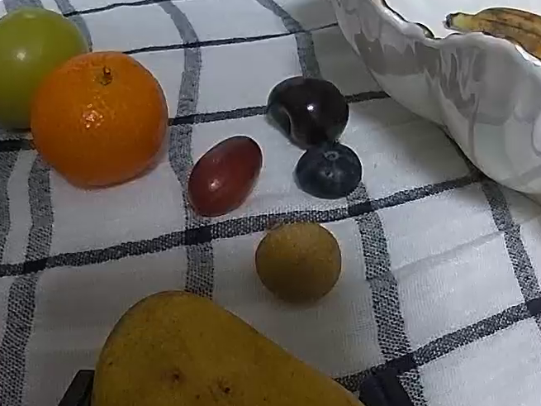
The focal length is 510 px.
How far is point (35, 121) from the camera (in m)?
0.157
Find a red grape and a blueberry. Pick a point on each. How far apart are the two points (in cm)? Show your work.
Red grape: pixel (224, 175), depth ≈ 15.7 cm
Blueberry: pixel (329, 169), depth ≈ 16.2 cm
Difference across the image ≈ 3.4 cm
Depth difference = 16.2 − 15.7 = 0.5 cm
Distance = √(difference across the image² + depth difference²) = √(3.4² + 0.5²) = 3.4 cm
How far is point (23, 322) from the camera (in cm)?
13.8
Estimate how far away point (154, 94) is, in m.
0.161
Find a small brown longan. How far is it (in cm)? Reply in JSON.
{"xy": [297, 260], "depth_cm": 13.3}
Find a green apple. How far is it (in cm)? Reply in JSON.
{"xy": [25, 63], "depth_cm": 16.7}
